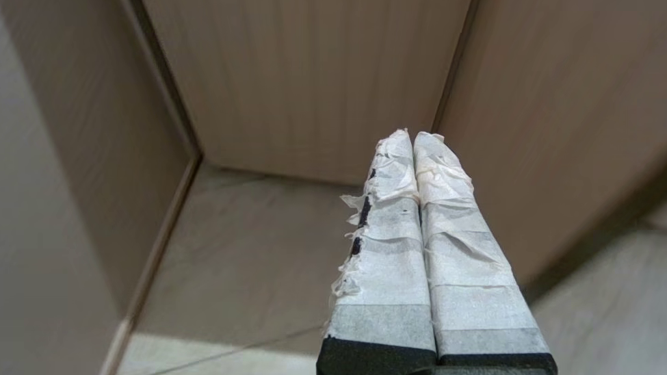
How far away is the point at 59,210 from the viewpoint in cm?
57.3

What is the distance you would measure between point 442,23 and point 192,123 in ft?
1.755

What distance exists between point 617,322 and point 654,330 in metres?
0.072

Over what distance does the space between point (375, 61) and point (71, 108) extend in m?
0.385

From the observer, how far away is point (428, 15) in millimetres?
529

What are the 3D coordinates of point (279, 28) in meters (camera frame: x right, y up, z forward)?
(-0.070, 0.210, 0.587)

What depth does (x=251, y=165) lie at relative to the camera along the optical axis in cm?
90.9

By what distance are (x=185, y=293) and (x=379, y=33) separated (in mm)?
578

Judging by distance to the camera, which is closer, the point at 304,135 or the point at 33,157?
the point at 33,157

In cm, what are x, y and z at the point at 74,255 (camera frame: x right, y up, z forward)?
(-34.1, -9.0, 62.1)

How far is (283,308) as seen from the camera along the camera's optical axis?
0.826 m

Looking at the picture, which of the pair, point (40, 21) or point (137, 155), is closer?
point (40, 21)

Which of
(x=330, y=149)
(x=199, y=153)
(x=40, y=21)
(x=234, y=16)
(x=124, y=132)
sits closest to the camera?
(x=40, y=21)

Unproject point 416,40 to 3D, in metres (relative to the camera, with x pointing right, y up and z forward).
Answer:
(0.109, 0.192, 0.566)

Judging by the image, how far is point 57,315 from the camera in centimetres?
61.0

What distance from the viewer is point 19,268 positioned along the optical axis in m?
0.524

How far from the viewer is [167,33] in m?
0.629

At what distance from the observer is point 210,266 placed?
86.6 centimetres

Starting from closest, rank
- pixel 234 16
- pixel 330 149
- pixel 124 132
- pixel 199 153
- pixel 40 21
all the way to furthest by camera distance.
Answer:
pixel 40 21 → pixel 234 16 → pixel 124 132 → pixel 330 149 → pixel 199 153

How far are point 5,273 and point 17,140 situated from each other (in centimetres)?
14.3

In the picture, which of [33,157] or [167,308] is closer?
[33,157]

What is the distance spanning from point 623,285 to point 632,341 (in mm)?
112

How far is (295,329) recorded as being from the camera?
0.806 m
